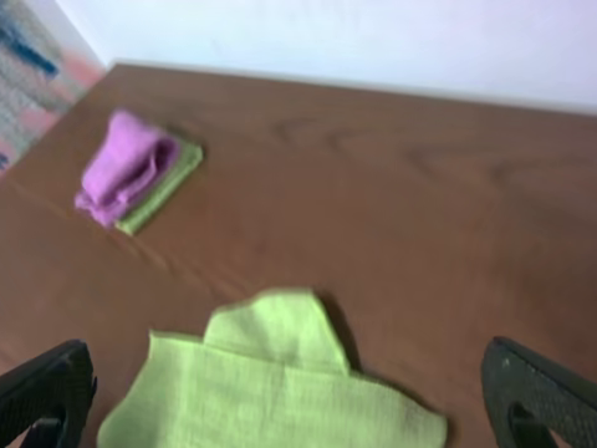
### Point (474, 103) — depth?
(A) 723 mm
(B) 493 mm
(B)

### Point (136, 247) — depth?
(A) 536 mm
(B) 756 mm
(A)

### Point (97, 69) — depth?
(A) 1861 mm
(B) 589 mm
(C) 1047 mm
(C)

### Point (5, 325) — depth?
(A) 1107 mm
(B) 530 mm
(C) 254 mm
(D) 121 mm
(B)

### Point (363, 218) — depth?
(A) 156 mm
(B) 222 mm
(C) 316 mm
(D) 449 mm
(D)

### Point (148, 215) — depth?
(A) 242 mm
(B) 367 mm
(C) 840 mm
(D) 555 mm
(D)

